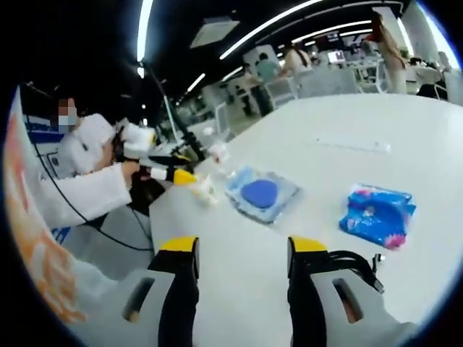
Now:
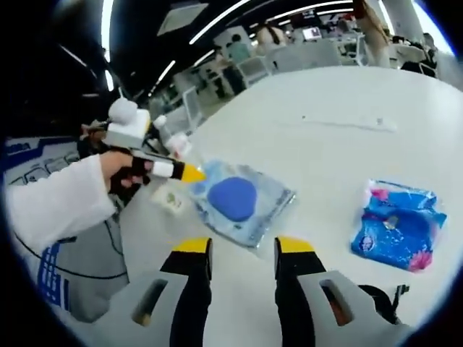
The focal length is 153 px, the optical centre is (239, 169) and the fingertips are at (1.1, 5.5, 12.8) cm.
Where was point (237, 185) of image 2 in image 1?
[264, 185]
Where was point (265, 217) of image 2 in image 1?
[282, 205]
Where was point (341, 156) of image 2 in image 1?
[340, 168]
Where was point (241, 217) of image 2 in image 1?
[265, 206]
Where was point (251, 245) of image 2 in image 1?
[271, 221]
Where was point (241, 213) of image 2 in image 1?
[265, 203]
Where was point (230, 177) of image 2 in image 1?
[259, 179]
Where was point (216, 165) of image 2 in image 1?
[248, 170]
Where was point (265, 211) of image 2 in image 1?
[283, 201]
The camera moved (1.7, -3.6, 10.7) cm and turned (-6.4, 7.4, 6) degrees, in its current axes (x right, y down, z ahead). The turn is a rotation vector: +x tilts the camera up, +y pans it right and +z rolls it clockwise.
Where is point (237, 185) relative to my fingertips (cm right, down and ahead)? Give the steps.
In image 1: (264, 185)
Lens distortion: small
Corrected for the turn = (264, 185) rotated by (6.4, -7.4, -6) degrees = (245, 166)
Disparity in y = 166 - 185 = -19 px
Pixels from centre = 166 - 169 = -3 px
Depth = (focal length * move down - pixels from centre * move ahead) / disparity = (153 * (-3.6) - (-3) * 10.7) / (-19) = (-550.8 - (-32.1)) / (-19) = -518.7 / (-19) = 27.3 cm
Right of the camera = (x - centre x) * depth / focal length = (237 - 239) * 27.3 / 153 = -0.4 cm
Down from the camera = (y - centre y) * depth / focal length = (185 - 169) * 27.3 / 153 = 2.9 cm
Offset = (right, down, depth) - fingertips = (-0.4, 2.9, 27.3) - (1.1, 5.5, 12.8) = (-1.5, -2.6, 14.5) cm
Between the fingers? no
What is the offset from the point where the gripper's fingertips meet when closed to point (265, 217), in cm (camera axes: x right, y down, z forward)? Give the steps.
In image 1: (282, 205)
Lens distortion: small
Corrected for the turn = (282, 205) rotated by (6.4, -7.4, -6) degrees = (263, 183)
Disparity in y = 183 - 217 = -34 px
Pixels from centre = 183 - 169 = 14 px
Depth = (focal length * move down - pixels from centre * move ahead) / disparity = (153 * (-3.6) - 14 * 10.7) / (-34) = (-550.8 - 149.8) / (-34) = -700.6 / (-34) = 20.6 cm
Right of the camera ~ 3.6 cm
Down from the camera ~ 6.9 cm
Offset = (right, down, depth) - fingertips = (3.6, 6.9, 20.6) - (1.1, 5.5, 12.8) = (2.5, 1.4, 7.8) cm
Between the fingers? no
